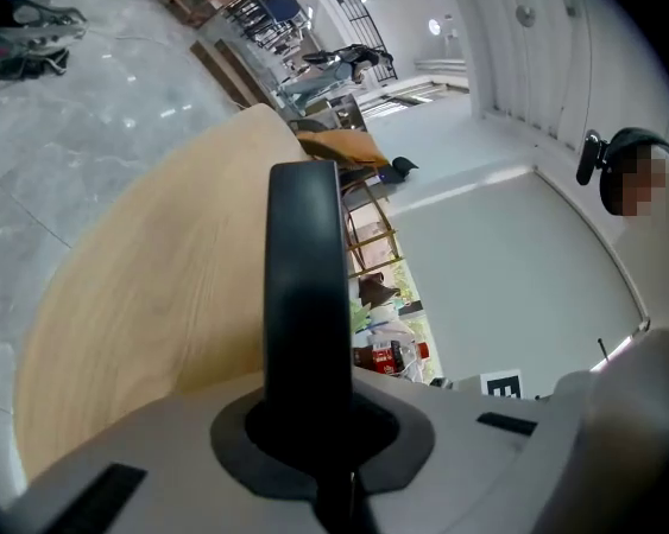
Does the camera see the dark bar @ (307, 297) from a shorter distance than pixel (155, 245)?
yes

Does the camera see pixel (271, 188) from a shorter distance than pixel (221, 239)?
yes

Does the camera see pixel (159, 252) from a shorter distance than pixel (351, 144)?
yes

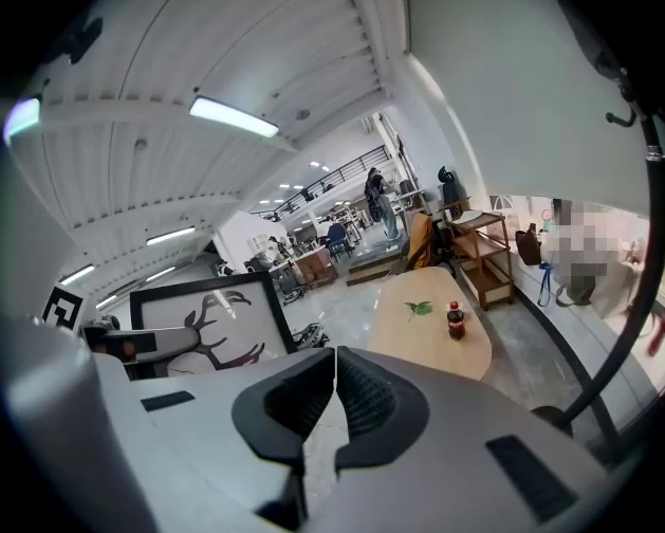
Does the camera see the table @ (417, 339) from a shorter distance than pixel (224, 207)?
yes

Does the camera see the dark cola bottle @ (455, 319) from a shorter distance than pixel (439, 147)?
yes

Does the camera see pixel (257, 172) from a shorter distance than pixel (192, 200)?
no

